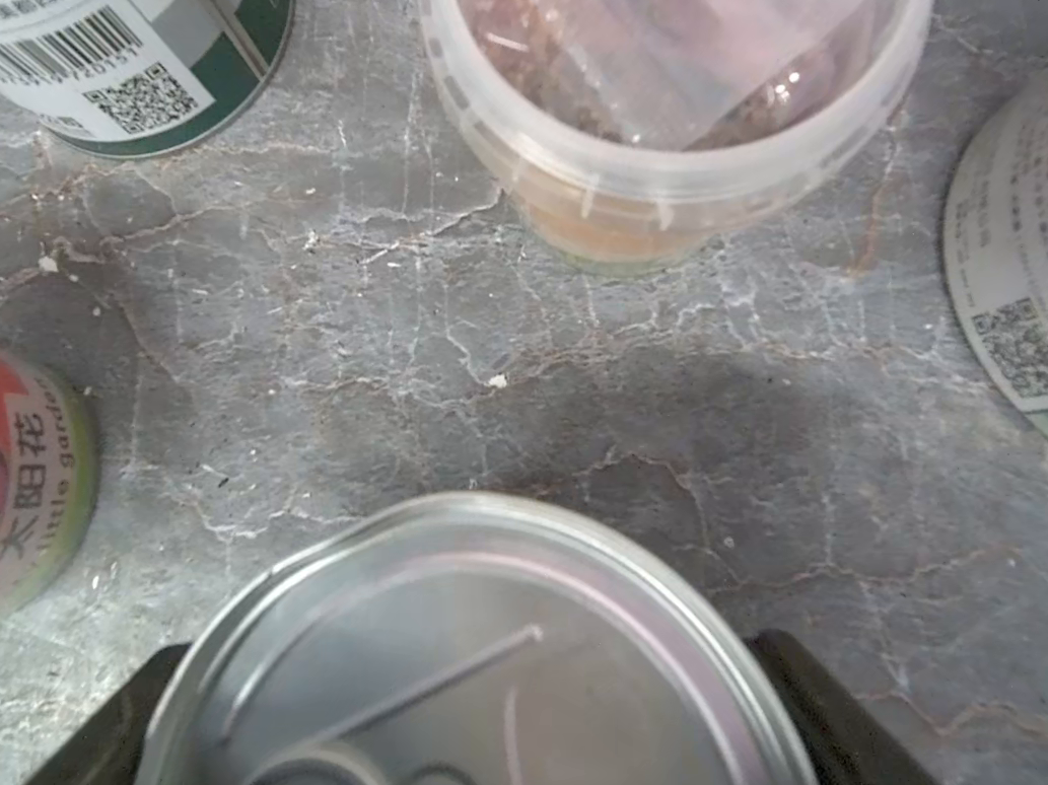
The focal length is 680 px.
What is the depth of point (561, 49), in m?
0.096
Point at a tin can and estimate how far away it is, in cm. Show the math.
Position in the image: (470, 730)
Edge pixels: (155, 714), (786, 714)
Apparent size = 786 − 155 = 631 px
Real size ≈ 7.0 cm
Depth = focal length × real size / apparent size = 680 × 7.0 / 631 = 7.5 cm
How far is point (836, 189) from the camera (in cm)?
14.9
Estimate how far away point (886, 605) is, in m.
0.130
